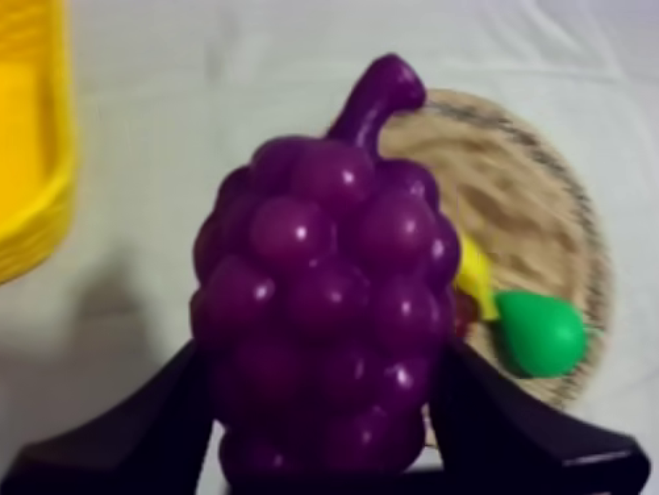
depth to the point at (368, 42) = 479 millimeters
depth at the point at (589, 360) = 430 millimeters
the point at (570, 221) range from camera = 472 millimeters
